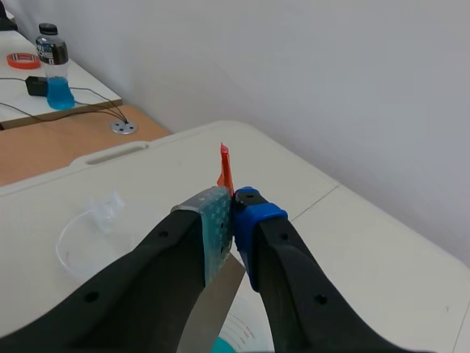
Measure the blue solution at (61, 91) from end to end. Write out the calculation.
Actual span ≈ 9.1 cm
Edge pixels: (61, 77), (61, 109)
Span in pixels = 109 - 77 = 32 px
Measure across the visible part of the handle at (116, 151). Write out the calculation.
Actual span ≈ 12.9 cm
Edge pixels: (71, 166), (147, 142)
Span in pixels = √((147 - 71)² + (166 - 142)²) = 80 px
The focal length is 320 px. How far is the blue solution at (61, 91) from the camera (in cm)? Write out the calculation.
Depth = focal length · actual span / span in pixels = 320 · 9.1 / 32 = 91.0 cm
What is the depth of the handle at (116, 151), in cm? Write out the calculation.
Depth = focal length · actual span / span in pixels = 320 · 12.9 / 80 = 51.6 cm
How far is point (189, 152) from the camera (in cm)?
54.3
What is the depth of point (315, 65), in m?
0.597
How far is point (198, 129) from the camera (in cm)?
60.6
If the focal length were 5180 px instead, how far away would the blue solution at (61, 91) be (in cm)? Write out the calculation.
Depth = focal length · actual span / span in pixels = 5180 · 9.1 / 32 = 1473.1 cm
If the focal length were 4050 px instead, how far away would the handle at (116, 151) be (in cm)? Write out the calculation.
Depth = focal length · actual span / span in pixels = 4050 · 12.9 / 80 = 653.1 cm
